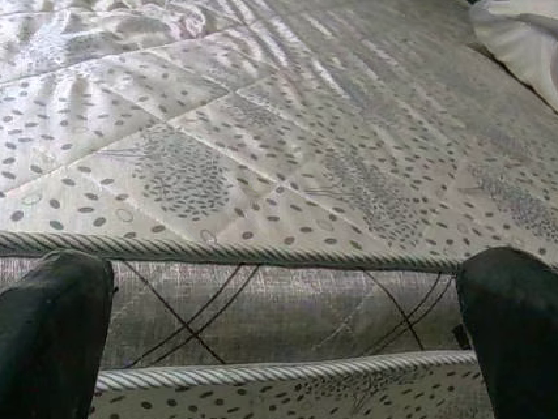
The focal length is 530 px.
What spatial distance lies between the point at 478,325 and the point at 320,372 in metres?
0.23

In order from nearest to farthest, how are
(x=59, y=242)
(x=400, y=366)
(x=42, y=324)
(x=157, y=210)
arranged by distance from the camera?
(x=42, y=324) < (x=59, y=242) < (x=157, y=210) < (x=400, y=366)

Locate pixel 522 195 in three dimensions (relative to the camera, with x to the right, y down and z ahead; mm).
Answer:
(216, -12, 485)

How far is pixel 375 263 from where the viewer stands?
1.078 feet

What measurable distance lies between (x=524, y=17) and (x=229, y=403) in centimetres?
79.0

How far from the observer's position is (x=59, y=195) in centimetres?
28.3

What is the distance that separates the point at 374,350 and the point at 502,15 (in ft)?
2.41

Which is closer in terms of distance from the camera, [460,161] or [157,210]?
[157,210]

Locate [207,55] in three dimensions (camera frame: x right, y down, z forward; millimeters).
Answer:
(-69, -147, 513)

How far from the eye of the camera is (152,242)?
27.8 cm

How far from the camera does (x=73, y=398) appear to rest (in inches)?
3.05

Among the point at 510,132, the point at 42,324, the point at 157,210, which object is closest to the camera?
the point at 42,324

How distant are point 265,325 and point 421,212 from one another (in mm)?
167

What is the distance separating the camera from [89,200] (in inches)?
11.33

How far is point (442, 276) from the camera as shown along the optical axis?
0.35 m

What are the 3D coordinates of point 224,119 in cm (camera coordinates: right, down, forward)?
(-4.3, -7.0, 41.6)

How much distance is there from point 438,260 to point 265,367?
0.14m

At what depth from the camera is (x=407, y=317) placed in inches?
13.39

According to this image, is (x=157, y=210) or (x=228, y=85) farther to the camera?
(x=228, y=85)

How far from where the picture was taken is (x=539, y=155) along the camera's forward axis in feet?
1.93

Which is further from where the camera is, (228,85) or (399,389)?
(228,85)

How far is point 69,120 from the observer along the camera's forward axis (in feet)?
1.13

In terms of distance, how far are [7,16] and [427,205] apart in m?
0.38
